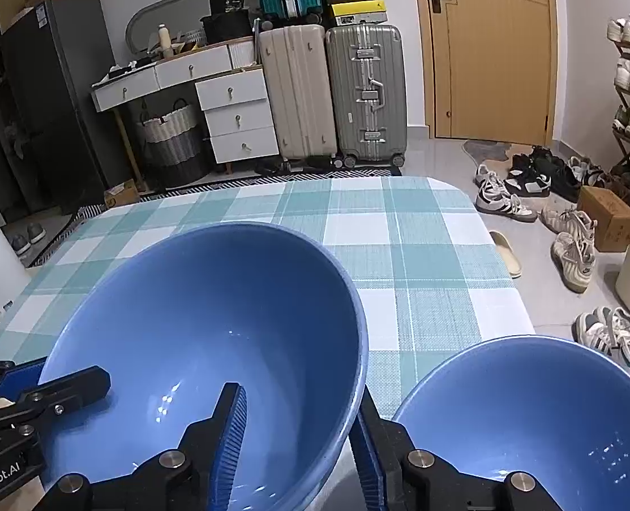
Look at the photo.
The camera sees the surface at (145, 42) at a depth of 73.7 in.
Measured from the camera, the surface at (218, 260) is 8.3 in away.
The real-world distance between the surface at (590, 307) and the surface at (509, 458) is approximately 43.3 in.
